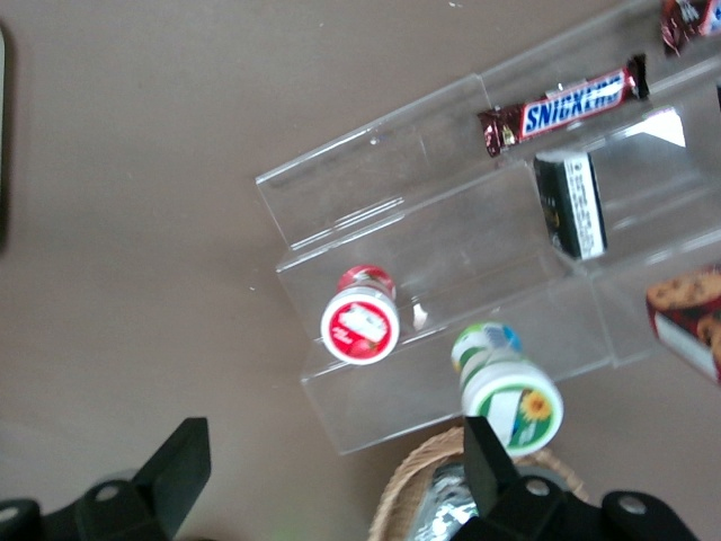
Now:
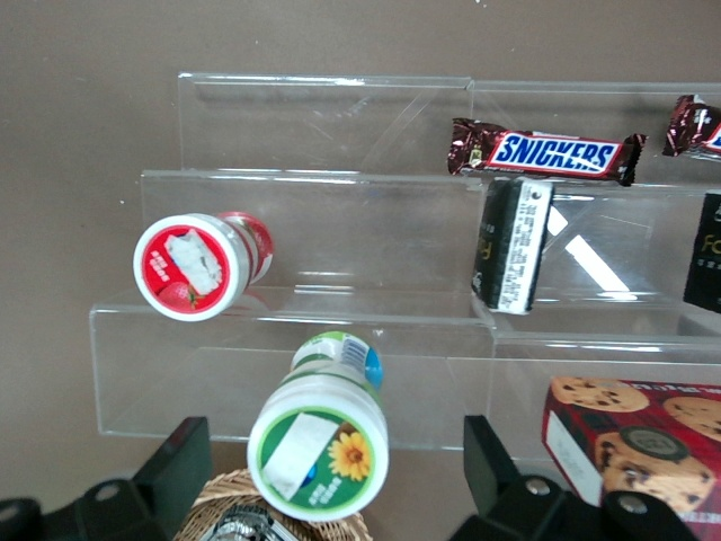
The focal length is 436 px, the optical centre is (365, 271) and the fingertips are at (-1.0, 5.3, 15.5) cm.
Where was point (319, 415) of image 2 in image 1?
[505, 391]
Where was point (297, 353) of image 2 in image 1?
[454, 351]
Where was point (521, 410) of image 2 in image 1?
[631, 322]
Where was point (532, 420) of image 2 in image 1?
[643, 326]
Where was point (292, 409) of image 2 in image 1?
[487, 395]
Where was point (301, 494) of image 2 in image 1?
[513, 440]
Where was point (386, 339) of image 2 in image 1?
[510, 314]
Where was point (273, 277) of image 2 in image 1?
[399, 300]
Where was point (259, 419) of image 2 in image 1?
[469, 409]
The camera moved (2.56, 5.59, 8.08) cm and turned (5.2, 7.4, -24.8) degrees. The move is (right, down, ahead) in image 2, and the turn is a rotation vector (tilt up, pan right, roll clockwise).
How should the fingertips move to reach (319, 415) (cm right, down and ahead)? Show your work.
Same point in image 1: (505, 391)
Lens distortion: small
Corrected for the turn = (505, 391) rotated by (-5.2, -7.4, 24.8) degrees = (379, 467)
Shift in x = 379 - 319 = 60 px
Pixels from centre = 379 - 365 = 14 px
Depth = (focal length × move right - pixels from centre × move ahead) / shift = (436 × 2.56 - 14 × 8.08) / 60 = (1116.16 - 113.12) / 60 = 1003.04 / 60 = 16.7 cm
Right of the camera = (x - centre x) × depth / focal length = (319 - 365) × 16.7 / 436 = -1.8 cm
Down from the camera = (y - centre y) × depth / focal length = (415 - 271) × 16.7 / 436 = 5.5 cm
From the fingertips = (right, down, depth) - fingertips = (-1.8, 5.5, 16.7) - (-1.0, 5.3, 15.5) = (-0.8, 0.2, 1.2) cm
Between the fingers? maybe
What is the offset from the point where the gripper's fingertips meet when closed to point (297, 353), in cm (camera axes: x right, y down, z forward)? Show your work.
Same point in image 1: (454, 351)
Lens distortion: small
Corrected for the turn = (454, 351) rotated by (-5.2, -7.4, 24.8) degrees = (349, 409)
Shift in y = 409 - 353 = 56 px
Pixels from centre = 409 - 271 = 138 px
Depth = (focal length × move down - pixels from centre × move ahead) / shift = (436 × 5.59 - 138 × 8.08) / 56 = (2437.24 - 1115.04) / 56 = 1322.2 / 56 = 23.6 cm
Right of the camera = (x - centre x) × depth / focal length = (297 - 365) × 23.6 / 436 = -3.7 cm
Down from the camera = (y - centre y) × depth / focal length = (353 - 271) × 23.6 / 436 = 4.4 cm
From the fingertips = (right, down, depth) - fingertips = (-3.7, 4.4, 23.6) - (-1.0, 5.3, 15.5) = (-2.7, -0.9, 8.1) cm
Between the fingers? no
